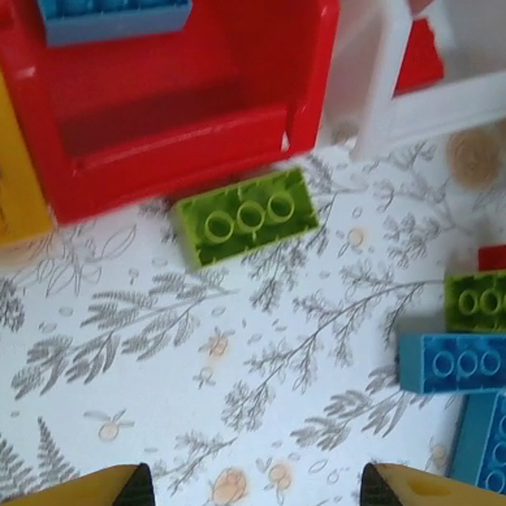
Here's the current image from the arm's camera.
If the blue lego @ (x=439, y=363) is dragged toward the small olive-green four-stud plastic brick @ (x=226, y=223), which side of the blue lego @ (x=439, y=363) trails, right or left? right
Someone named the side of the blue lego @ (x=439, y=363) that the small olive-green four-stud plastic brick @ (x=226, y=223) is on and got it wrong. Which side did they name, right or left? right
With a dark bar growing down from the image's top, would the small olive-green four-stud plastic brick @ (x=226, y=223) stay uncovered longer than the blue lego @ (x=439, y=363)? no
